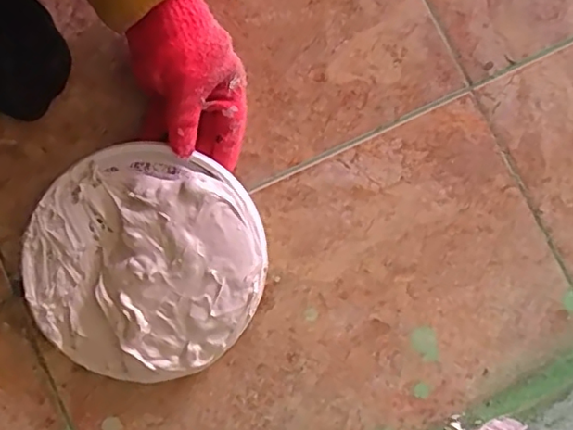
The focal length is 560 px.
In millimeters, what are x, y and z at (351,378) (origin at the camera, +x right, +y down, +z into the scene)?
(51, 128, 449)

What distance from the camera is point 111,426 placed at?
439 millimetres

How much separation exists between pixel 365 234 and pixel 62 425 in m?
0.274

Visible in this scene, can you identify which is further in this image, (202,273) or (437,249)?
(437,249)

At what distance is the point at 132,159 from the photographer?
0.421 m

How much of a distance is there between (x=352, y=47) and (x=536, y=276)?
0.794 ft

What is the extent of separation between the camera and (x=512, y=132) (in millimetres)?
468

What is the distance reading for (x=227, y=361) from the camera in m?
0.446

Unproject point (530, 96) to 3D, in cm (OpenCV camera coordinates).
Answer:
(20.7, -10.0, 46.9)

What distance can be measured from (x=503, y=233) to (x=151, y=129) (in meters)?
0.298

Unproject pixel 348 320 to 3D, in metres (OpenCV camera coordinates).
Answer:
(0.049, 0.083, 0.452)

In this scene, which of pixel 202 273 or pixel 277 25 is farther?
pixel 277 25

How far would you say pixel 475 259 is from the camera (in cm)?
46.2

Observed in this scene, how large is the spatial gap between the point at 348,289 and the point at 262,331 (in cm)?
7.5

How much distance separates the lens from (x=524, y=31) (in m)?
0.474

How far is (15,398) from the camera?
437 mm

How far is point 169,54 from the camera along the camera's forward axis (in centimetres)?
38.1

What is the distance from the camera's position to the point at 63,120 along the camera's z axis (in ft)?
1.476

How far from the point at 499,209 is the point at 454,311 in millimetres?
92

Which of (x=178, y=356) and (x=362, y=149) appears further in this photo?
(x=362, y=149)

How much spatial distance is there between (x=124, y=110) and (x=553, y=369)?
403mm
